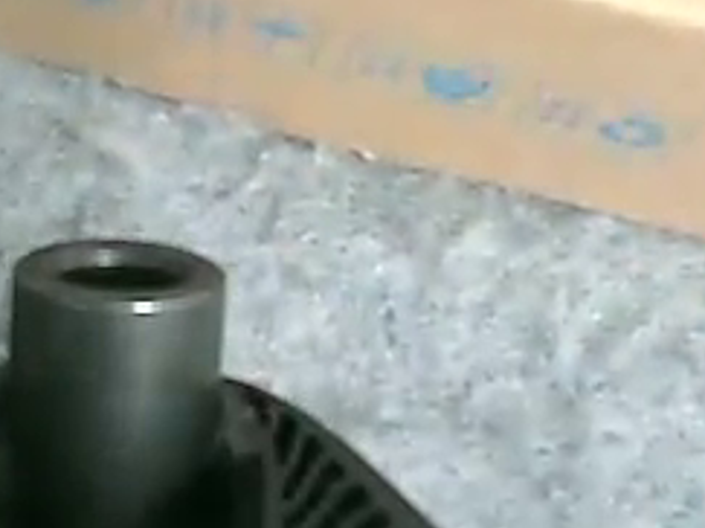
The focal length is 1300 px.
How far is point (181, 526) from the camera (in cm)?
11.5
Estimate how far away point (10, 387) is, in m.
0.116
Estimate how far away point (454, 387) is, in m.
0.168
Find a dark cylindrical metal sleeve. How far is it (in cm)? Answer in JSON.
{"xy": [108, 407], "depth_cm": 11.0}
